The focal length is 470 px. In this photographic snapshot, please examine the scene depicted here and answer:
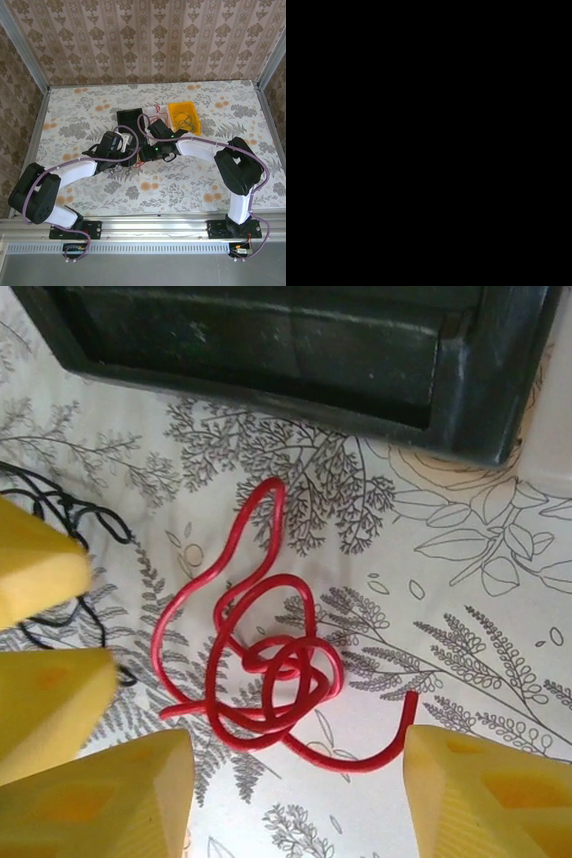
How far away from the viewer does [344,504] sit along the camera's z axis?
130 mm

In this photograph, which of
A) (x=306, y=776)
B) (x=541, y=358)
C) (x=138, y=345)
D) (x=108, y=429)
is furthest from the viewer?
(x=108, y=429)

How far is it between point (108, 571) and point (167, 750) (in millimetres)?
105

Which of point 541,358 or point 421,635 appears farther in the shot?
point 421,635

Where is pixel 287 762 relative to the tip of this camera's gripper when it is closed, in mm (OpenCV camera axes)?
(-2, 23, 50)

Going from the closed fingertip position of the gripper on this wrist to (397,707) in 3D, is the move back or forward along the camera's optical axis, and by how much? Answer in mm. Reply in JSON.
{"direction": "forward", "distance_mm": 34}

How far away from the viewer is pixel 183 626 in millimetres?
157

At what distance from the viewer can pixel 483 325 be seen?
65 millimetres

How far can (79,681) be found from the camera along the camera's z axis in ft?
0.286

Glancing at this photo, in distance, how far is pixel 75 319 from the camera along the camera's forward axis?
0.372ft

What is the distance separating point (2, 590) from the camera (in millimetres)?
107

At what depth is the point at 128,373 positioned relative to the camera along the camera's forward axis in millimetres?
119

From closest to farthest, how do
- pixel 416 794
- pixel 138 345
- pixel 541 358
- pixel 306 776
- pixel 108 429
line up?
pixel 541 358
pixel 416 794
pixel 138 345
pixel 306 776
pixel 108 429

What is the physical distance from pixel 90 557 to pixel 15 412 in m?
0.069

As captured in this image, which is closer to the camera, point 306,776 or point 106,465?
point 306,776

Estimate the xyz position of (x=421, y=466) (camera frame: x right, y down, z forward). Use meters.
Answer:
(0.035, -0.027, 0.120)

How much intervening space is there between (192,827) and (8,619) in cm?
9.7

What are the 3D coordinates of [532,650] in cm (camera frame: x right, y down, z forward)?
(6.0, 1.9, 11.2)

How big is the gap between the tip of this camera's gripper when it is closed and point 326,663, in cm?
4.4

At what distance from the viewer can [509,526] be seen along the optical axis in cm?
11.2

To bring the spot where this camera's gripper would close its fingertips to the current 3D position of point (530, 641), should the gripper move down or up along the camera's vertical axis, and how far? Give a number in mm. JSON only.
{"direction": "up", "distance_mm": 18}

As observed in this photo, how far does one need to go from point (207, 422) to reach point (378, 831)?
0.438 ft

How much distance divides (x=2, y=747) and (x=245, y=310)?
0.290ft

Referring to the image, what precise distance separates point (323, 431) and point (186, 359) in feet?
0.138

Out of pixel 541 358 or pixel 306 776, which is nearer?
pixel 541 358

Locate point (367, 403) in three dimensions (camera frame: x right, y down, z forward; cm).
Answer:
(1.6, -3.3, 9.2)

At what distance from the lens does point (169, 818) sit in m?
0.078
